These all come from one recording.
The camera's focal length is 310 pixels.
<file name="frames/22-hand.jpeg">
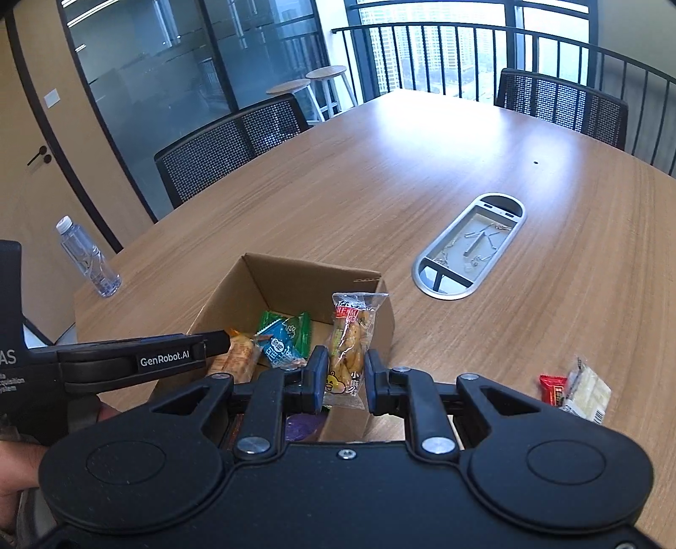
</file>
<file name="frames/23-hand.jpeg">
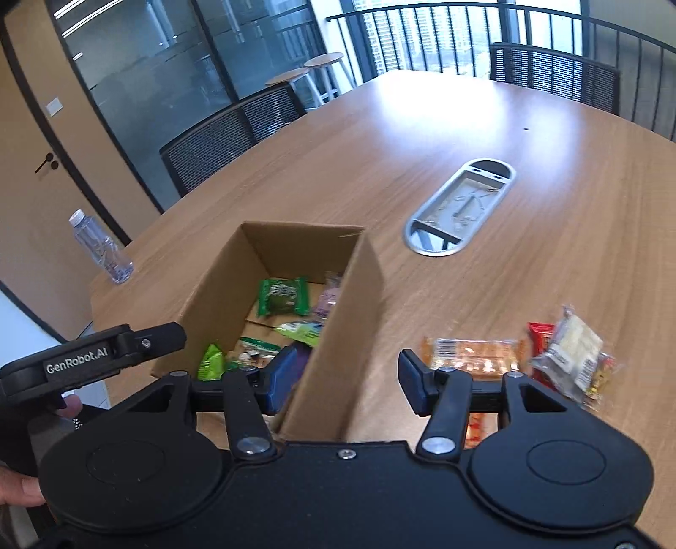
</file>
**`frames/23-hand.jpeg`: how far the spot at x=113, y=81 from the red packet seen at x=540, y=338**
around 2.159 m

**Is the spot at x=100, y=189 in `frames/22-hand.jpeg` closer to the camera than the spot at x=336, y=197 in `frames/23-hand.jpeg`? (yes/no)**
no

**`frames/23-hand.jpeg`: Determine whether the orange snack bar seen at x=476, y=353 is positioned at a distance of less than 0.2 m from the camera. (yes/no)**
no

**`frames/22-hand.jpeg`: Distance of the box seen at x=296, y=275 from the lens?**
around 0.311 m

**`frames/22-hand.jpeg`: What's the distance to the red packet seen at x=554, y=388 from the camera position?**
around 0.245 m

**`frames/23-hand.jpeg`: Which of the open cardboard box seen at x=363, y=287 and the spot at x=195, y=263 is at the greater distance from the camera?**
the spot at x=195, y=263

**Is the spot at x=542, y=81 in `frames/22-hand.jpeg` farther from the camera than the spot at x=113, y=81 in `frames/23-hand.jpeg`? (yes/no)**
no

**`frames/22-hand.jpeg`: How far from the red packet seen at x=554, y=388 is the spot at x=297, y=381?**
around 0.269 m

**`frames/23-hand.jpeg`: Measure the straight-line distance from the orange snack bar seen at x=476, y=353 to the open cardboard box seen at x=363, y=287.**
around 0.123 m

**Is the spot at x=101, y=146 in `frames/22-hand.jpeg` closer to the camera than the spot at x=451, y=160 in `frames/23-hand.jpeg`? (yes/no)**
no

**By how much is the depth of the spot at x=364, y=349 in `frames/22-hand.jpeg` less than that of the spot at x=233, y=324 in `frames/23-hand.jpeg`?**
0.213 m

